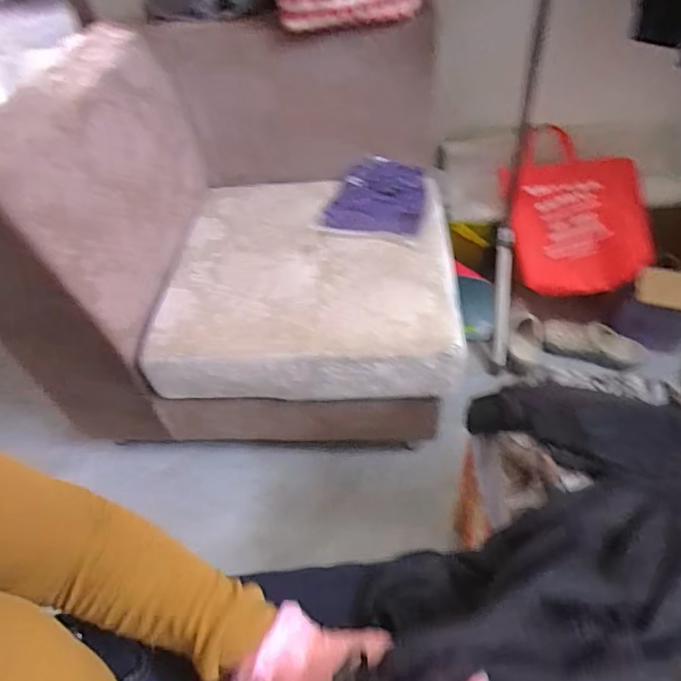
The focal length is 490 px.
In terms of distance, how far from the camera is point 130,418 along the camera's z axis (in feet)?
3.947

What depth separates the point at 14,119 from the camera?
2.955 feet

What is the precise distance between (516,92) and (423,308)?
31.17 inches

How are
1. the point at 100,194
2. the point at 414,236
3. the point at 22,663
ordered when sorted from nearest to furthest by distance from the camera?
1. the point at 22,663
2. the point at 100,194
3. the point at 414,236

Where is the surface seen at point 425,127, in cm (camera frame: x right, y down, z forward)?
(24.2, -60.3, 140.0)

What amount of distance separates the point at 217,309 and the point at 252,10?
77.6 cm

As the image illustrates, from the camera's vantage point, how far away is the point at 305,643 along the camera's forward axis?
0.373 meters

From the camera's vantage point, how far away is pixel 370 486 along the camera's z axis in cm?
127.5

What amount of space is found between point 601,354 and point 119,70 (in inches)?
58.19

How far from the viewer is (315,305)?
1.061 metres

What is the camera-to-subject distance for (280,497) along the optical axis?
4.280 ft

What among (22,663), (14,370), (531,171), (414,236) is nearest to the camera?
(22,663)

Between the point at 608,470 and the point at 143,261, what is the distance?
0.978 m

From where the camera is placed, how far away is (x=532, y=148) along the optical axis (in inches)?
56.53

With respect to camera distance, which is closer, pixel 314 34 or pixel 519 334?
pixel 314 34

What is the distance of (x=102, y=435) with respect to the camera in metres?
1.278

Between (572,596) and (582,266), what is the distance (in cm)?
110.8

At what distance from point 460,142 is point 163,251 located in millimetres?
889

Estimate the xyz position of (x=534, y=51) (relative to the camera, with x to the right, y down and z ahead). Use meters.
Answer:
(0.486, -0.725, 1.238)

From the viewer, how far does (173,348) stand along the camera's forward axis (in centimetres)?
100.5

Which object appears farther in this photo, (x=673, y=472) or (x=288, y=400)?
(x=288, y=400)

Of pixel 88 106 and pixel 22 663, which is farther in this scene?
pixel 88 106

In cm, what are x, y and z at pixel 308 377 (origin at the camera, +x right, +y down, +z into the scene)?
(-6.5, 7.6, 101.0)
